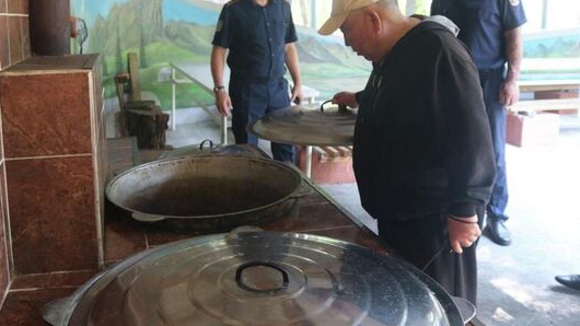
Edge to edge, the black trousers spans 0.39 metres.
